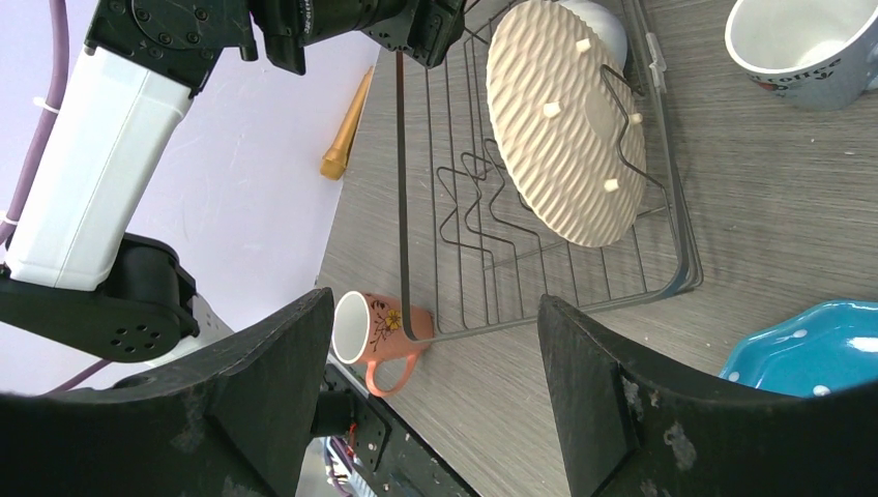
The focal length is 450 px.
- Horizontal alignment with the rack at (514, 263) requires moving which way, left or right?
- My answer: right.
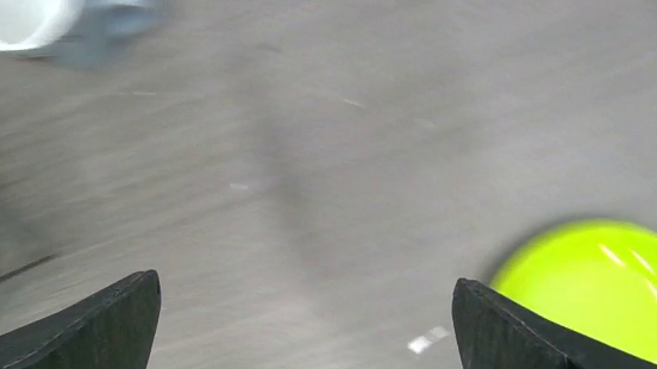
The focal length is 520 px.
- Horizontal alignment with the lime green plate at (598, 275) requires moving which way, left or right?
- My answer: right.
